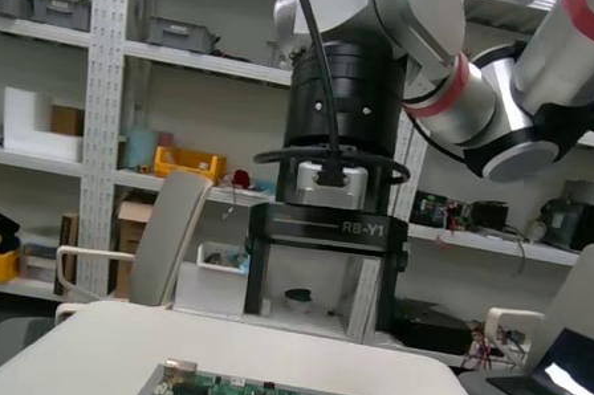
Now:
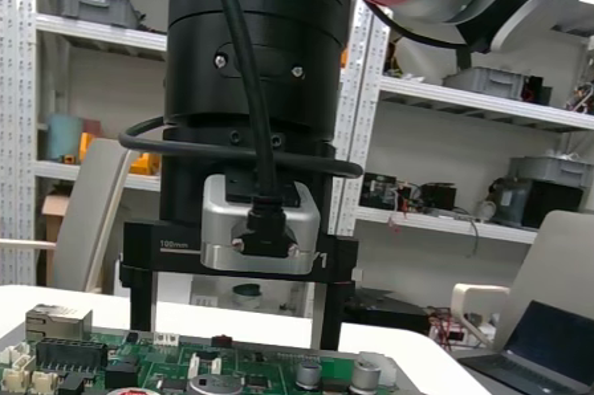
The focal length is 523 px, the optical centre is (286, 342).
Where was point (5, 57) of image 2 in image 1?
[95, 78]
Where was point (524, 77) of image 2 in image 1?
hidden
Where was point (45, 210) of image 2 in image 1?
[121, 215]
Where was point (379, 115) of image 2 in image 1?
hidden
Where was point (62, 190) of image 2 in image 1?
[136, 196]
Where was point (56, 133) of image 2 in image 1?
[134, 144]
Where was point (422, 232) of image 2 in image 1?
[470, 249]
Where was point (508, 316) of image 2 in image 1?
[540, 340]
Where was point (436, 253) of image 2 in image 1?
[483, 270]
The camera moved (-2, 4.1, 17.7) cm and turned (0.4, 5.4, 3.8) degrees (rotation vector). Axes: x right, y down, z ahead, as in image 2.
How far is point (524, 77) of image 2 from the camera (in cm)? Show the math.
In image 1: hidden, so can't triangulate
Depth by eye ≈ 250.4 cm
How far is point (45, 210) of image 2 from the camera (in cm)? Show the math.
In image 1: (121, 215)
Lens distortion: small
With the camera's turn undone = (121, 215) rotated by (-0.4, -5.4, -3.8) degrees = (57, 228)
Disparity in y = 228 - 210 = 18 px
Pixels from centre = 228 - 342 = -114 px
Depth = (focal length × move down - pixels from centre × move ahead) / disparity = (523 × 4.1 - (-114) × 17.7) / 18 = (2144.3 - (-2017.8)) / 18 = 4162.1 / 18 = 231.2 cm
